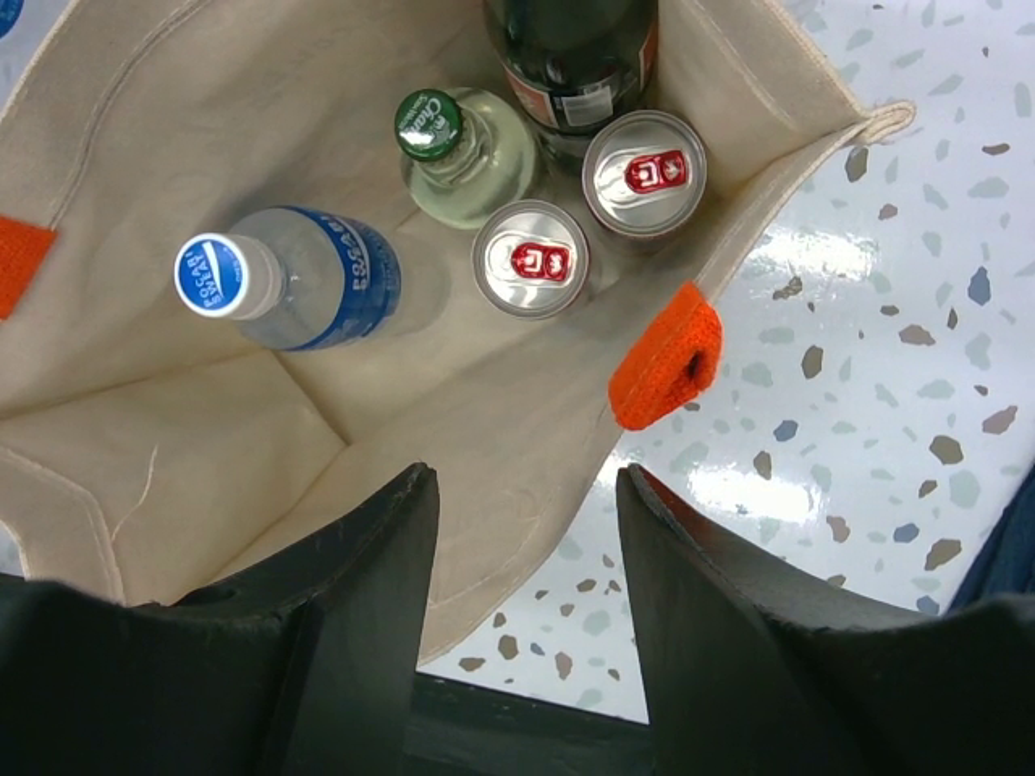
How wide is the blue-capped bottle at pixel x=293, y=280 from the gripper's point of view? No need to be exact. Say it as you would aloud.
sixty millimetres

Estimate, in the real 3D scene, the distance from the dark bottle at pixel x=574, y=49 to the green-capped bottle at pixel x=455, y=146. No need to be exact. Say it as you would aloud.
sixty millimetres

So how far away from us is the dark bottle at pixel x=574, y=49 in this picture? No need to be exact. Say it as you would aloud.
two hundred four millimetres

